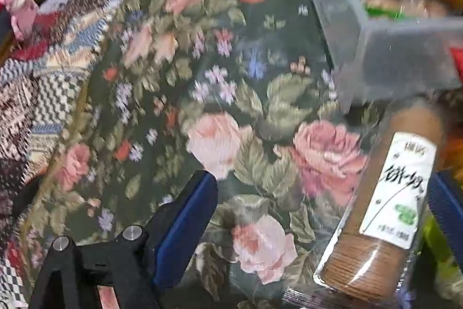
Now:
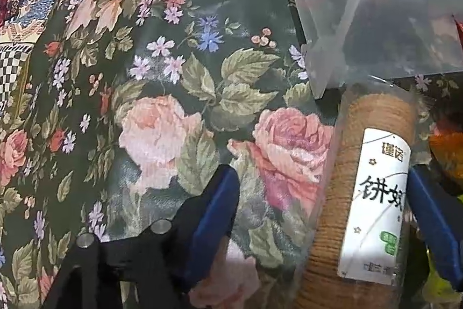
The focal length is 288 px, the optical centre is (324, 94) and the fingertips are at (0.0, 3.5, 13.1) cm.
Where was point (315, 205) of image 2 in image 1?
[342, 194]
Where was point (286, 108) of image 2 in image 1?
[319, 120]
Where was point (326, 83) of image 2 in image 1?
[351, 101]
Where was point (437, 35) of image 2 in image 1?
[447, 55]
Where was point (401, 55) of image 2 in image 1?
[416, 75]
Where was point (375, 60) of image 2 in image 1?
[391, 81]
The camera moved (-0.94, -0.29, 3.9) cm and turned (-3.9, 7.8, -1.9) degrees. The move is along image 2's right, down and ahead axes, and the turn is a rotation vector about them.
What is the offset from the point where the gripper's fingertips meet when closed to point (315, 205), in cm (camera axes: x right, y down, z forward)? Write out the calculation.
In image 1: (342, 194)
Lens distortion: small
Corrected for the turn = (342, 194) rotated by (3.9, -7.8, 1.9) degrees = (300, 173)
Shift in y = 173 - 205 = -32 px
Pixels from centre = 173 - 94 = 79 px
Depth = (focal length * move down - pixels from centre * move ahead) / shift = (288 * (-0.29) - 79 * 3.9) / (-32) = (-83.52 - 308.1) / (-32) = -391.62 / (-32) = 12.2 cm
Right of the camera ≈ -0.4 cm
Down from the camera ≈ 4.9 cm
From the fingertips = (right, down, depth) - fingertips = (-0.4, 4.9, 12.2) - (0.0, 3.5, 13.1) = (-0.4, 1.4, -0.9) cm
If I closed now, would that point be between the fingertips? maybe
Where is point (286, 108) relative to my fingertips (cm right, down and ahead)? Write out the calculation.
In image 1: (319, 120)
Lens distortion: small
Corrected for the turn = (319, 120) rotated by (3.9, -7.8, 1.9) degrees = (279, 100)
Shift in y = 100 - 108 = -8 px, too small to triangulate
Estimated depth ≈ 14.9 cm
Right of the camera = (x - centre x) * depth / focal length = (286 - 324) * 14.9 / 288 = -2.0 cm
Down from the camera = (y - centre y) * depth / focal length = (108 - 94) * 14.9 / 288 = 0.7 cm
From the fingertips = (right, down, depth) - fingertips = (-2.0, 0.7, 14.9) - (0.0, 3.5, 13.1) = (-2.0, -2.8, 1.8) cm
If I closed now, would that point be between the fingertips? no
